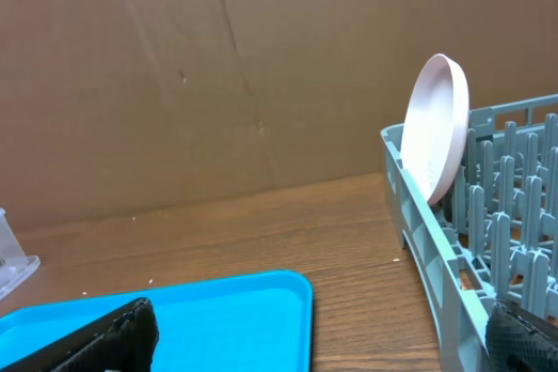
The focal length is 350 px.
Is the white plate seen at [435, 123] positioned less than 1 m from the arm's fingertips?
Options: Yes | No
Yes
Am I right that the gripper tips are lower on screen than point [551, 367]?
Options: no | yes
no
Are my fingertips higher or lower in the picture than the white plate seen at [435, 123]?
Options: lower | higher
lower
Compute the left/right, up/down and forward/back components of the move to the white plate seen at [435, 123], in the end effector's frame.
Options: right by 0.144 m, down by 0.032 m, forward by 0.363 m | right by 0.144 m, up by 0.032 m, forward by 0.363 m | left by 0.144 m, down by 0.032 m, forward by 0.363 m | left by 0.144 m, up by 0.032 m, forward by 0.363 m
right by 0.144 m, down by 0.032 m, forward by 0.363 m
